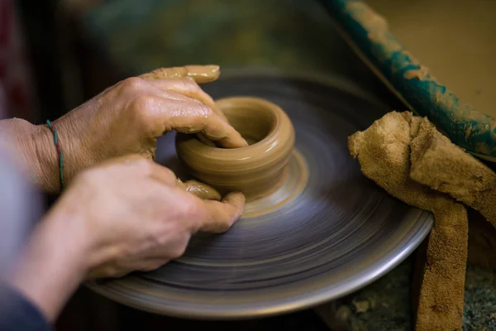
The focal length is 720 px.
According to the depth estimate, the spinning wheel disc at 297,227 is 0.605 m from the camera.
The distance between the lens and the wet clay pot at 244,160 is 0.596 m.
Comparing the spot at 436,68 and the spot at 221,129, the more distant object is the spot at 436,68.
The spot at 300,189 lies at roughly 0.647 m from the camera.
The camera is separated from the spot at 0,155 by 0.562 m.
